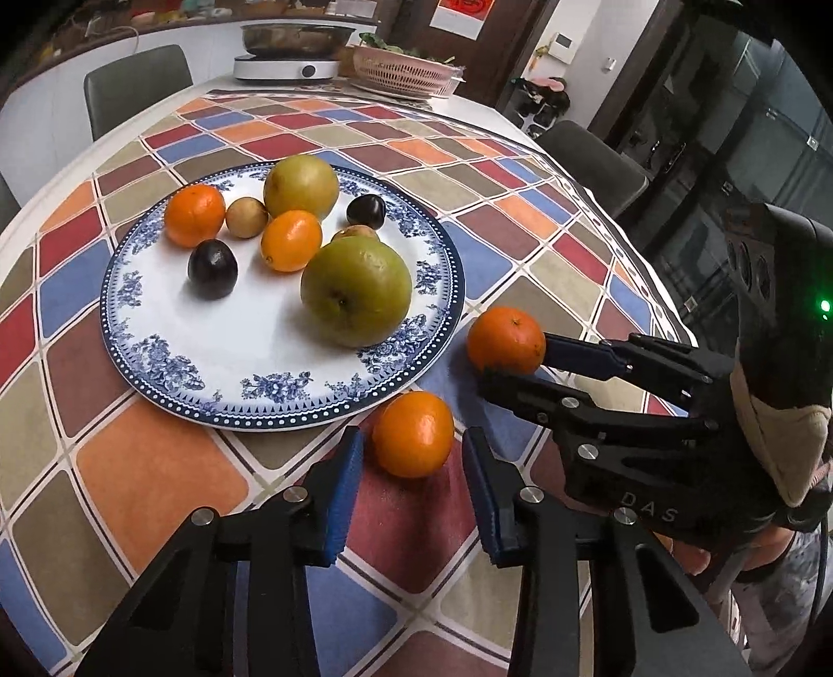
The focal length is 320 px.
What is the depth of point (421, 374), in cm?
14.1
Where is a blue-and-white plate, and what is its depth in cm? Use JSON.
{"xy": [241, 360], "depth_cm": 12.6}
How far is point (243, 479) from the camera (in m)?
0.10
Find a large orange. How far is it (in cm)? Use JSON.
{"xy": [195, 212], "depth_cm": 13.6}
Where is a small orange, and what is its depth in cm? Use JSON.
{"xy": [412, 436], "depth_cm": 10.9}
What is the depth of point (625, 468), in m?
0.07
